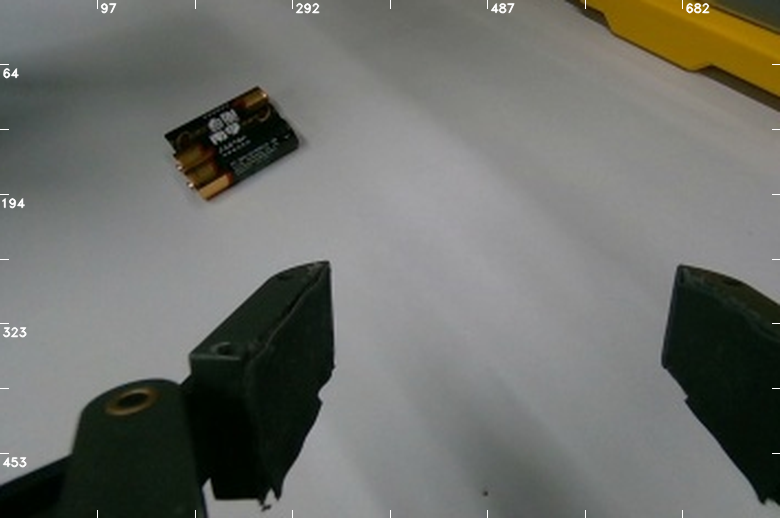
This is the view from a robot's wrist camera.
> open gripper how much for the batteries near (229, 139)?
In reality, the batteries near (229, 139) is 5.0 cm wide.
